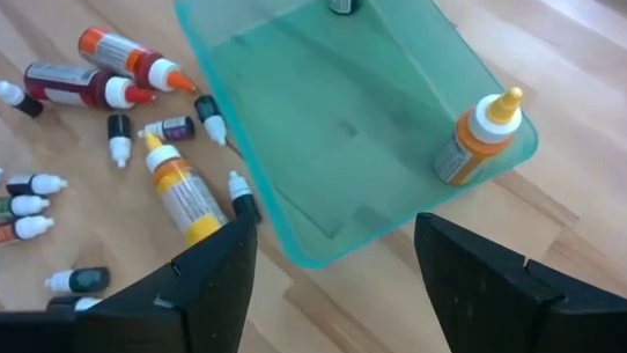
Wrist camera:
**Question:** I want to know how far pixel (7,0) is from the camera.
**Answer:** approx. 40.9 cm

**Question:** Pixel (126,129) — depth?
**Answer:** approx. 33.6 cm

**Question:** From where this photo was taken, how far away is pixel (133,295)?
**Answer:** approx. 6.2 cm

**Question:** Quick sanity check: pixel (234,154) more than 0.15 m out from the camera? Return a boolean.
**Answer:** true

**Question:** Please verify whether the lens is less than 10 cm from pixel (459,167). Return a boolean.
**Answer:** false

